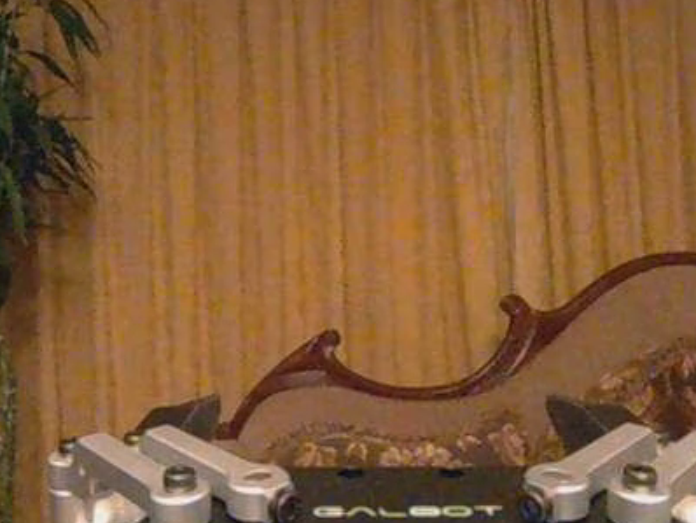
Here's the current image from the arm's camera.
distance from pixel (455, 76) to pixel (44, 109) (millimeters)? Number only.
1517
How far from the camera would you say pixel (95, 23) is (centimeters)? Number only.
250.6
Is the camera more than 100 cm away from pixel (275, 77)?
Yes.
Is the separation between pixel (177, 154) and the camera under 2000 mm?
No.
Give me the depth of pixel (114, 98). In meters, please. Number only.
2.523
